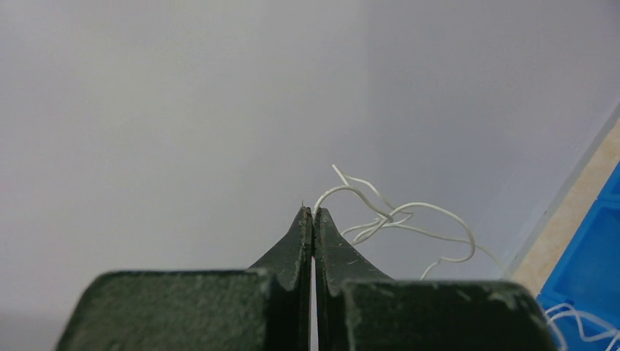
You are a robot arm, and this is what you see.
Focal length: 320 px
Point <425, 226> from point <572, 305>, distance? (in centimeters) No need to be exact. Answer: About 24 centimeters
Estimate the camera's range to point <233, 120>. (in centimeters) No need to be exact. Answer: About 49 centimeters
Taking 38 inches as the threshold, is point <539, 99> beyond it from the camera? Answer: No
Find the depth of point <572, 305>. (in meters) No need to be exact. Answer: About 0.38 meters
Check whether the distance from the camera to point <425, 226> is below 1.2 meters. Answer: Yes
